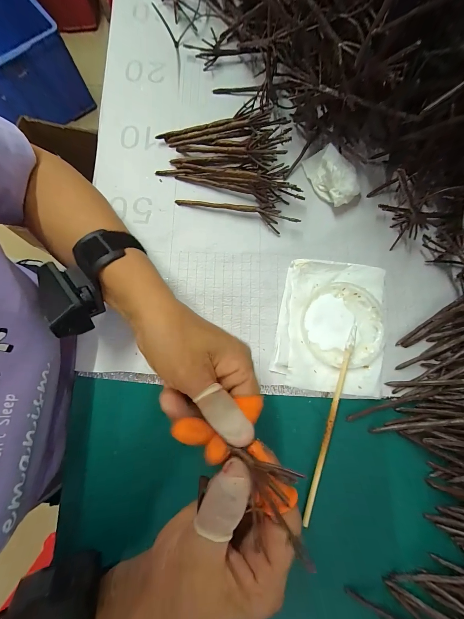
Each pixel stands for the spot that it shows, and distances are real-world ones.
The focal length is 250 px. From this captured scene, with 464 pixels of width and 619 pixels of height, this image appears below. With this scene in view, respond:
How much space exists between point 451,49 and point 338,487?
40.0cm

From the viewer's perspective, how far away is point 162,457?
0.849 feet

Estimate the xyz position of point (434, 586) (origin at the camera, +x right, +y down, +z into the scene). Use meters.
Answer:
(0.176, 0.241, 0.215)

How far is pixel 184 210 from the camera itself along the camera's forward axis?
11.40 inches

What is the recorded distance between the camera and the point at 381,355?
256 mm

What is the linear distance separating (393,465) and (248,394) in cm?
20.2

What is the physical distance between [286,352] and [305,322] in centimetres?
4.0

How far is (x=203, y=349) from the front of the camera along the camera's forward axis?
6.53 inches

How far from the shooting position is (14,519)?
0.187 m

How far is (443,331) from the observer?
0.847ft

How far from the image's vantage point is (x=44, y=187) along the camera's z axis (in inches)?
8.87

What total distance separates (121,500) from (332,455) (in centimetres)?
21.7

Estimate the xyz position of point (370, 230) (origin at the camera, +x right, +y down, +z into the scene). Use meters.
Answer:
(0.156, -0.088, 0.278)

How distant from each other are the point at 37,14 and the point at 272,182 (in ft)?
4.263

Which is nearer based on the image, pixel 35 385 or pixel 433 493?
pixel 35 385

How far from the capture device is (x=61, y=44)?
0.926 metres

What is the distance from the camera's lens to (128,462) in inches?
9.97

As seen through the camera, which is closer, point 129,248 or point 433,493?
point 129,248

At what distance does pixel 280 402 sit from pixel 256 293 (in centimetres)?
11.6

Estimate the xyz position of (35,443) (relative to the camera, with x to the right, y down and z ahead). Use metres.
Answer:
(-0.161, 0.110, 0.203)

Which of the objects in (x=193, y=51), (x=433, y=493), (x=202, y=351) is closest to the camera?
(x=202, y=351)

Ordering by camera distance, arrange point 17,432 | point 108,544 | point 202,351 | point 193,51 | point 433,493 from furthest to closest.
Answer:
1. point 193,51
2. point 433,493
3. point 108,544
4. point 17,432
5. point 202,351
